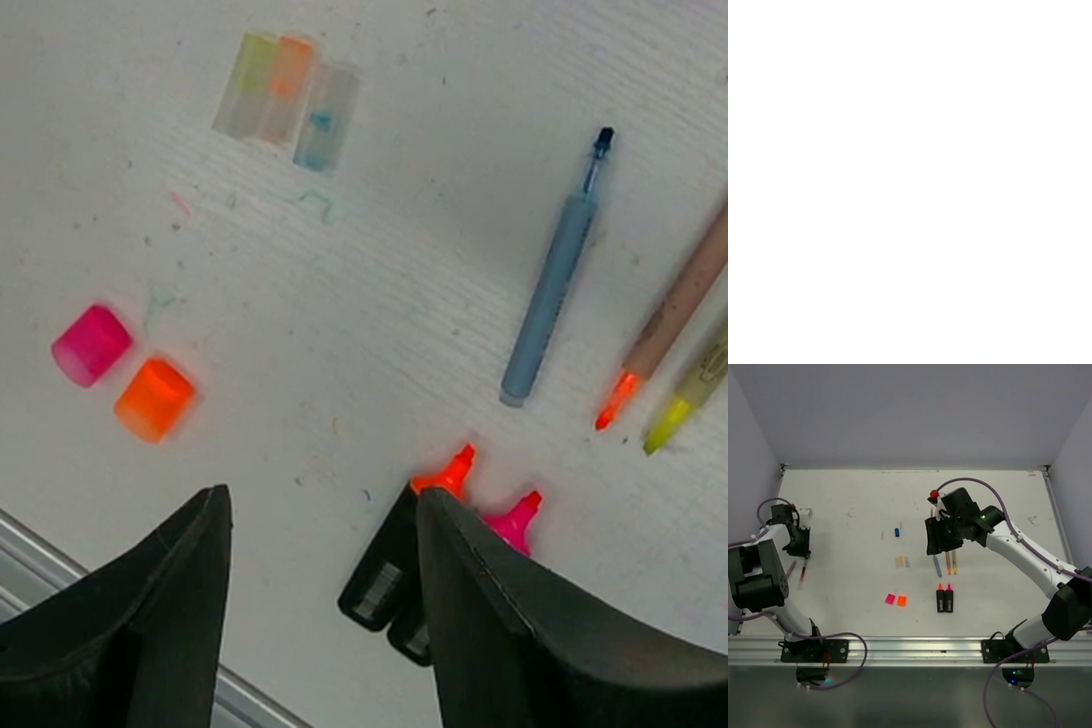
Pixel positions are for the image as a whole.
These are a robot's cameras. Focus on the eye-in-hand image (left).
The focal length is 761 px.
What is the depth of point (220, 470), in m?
0.348
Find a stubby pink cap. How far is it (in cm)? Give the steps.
Position in the image: (93, 344)
Opposite edges: (64, 374), (120, 318)
Apparent span = √((120 - 64)² + (374 - 318)²) = 79 px
Real span ≈ 3.6 cm
Distance from the camera = focal length · real span / apparent span = 761 · 3.6 / 79 = 34.7 cm
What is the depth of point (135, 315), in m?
0.340
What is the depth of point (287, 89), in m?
0.292
